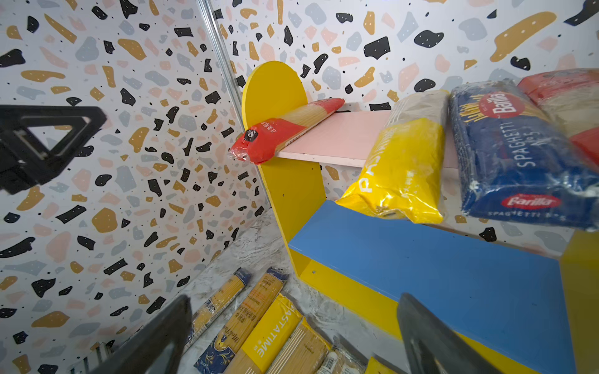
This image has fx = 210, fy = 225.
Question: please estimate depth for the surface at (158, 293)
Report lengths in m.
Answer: 0.731

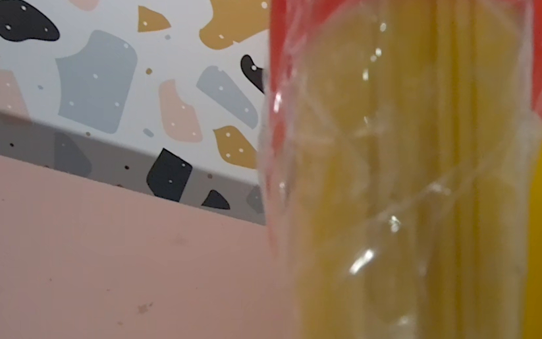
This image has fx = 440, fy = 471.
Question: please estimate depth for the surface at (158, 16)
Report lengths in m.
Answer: 0.310

